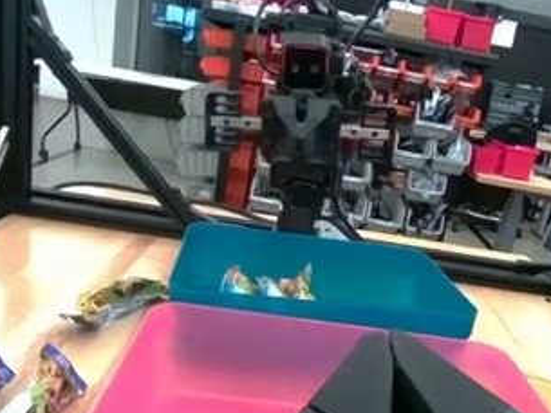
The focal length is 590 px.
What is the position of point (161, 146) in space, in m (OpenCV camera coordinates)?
(-0.695, -0.362, 3.746)

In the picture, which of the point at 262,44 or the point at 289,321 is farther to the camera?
the point at 262,44

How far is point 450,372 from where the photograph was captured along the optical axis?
0.083 meters

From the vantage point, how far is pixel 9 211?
0.740 metres

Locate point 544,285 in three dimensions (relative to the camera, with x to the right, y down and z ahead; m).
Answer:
(0.351, 0.103, 0.723)

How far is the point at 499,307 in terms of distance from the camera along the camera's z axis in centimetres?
65.5

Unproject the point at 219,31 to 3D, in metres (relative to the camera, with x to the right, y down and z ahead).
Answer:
(-0.221, -0.712, 2.481)

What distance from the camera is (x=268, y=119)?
553mm

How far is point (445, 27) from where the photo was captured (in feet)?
6.865

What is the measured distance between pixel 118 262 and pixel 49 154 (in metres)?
3.498

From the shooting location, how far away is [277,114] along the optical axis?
0.538 m

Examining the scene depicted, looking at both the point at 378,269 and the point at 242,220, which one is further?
the point at 242,220

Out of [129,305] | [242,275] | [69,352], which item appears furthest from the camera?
[242,275]

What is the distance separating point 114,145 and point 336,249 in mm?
308

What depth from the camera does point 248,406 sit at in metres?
0.405

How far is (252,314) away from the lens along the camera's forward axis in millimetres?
403

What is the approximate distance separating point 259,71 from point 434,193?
0.850 m

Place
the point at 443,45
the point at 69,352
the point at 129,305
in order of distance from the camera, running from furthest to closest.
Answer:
the point at 443,45 → the point at 129,305 → the point at 69,352

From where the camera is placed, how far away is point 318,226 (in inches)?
29.17

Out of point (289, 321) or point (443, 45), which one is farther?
point (443, 45)

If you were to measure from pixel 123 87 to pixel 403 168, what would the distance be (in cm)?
222.8

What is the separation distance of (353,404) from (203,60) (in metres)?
2.617

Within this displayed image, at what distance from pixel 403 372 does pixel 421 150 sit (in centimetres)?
209.6
